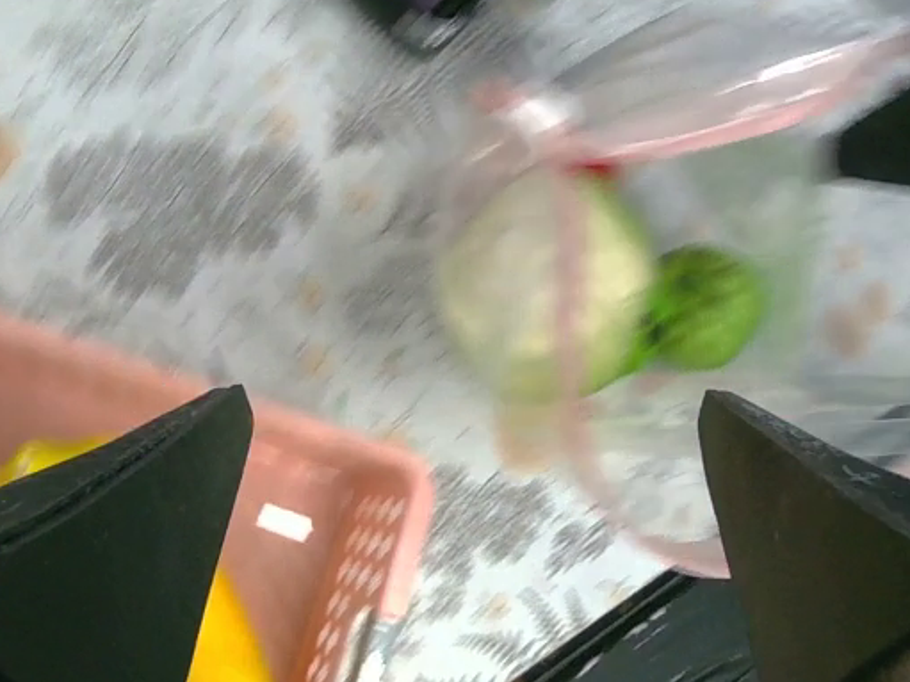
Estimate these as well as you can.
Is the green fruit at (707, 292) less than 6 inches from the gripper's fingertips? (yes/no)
No.
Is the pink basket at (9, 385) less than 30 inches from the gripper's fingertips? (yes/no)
Yes.
